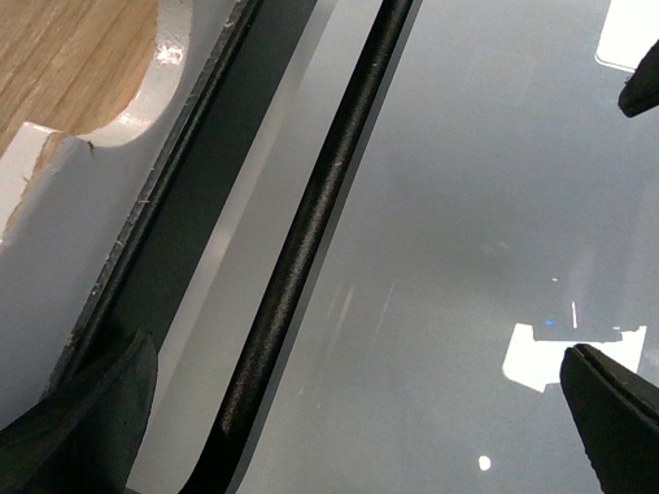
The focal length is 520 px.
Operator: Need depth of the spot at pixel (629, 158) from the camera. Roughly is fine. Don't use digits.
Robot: Twenty-eight centimetres.
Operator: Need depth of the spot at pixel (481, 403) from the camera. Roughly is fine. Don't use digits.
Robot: Twenty-five centimetres.
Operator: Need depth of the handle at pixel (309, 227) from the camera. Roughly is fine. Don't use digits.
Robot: Ten centimetres.
